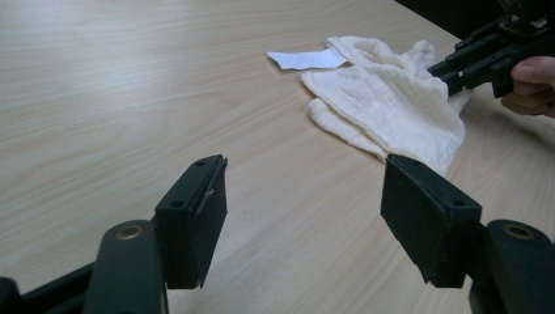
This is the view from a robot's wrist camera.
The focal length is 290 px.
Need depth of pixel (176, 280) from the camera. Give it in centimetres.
7.2 centimetres

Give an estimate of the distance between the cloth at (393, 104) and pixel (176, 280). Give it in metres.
0.267 metres

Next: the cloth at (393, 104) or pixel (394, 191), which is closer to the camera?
Pixel (394, 191)

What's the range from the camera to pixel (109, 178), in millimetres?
157 millimetres

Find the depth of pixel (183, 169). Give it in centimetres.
17.4 centimetres

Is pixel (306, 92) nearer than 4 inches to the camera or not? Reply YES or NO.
NO

